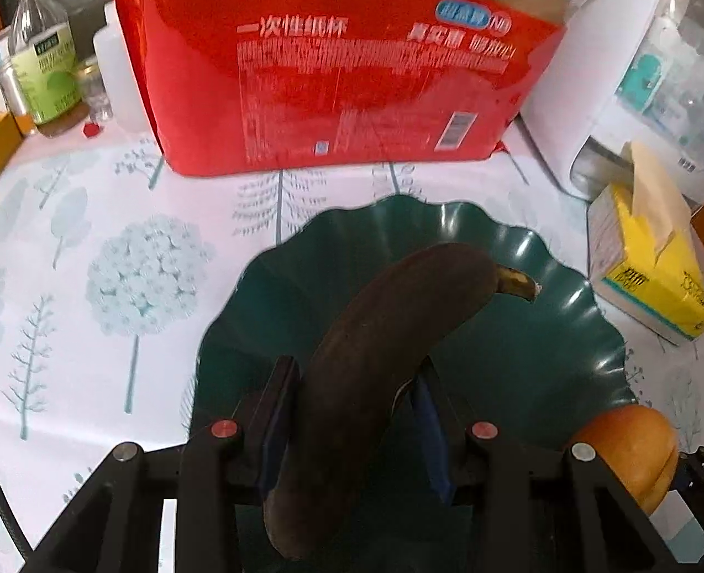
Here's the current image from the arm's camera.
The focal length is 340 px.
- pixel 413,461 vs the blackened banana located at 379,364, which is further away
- Pixel 413,461.
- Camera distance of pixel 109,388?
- Approx. 0.142 meters.
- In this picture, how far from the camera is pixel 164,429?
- Approx. 0.139 meters.
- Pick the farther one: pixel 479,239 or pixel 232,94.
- Pixel 479,239.
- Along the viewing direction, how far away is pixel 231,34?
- Approx. 0.124 meters.
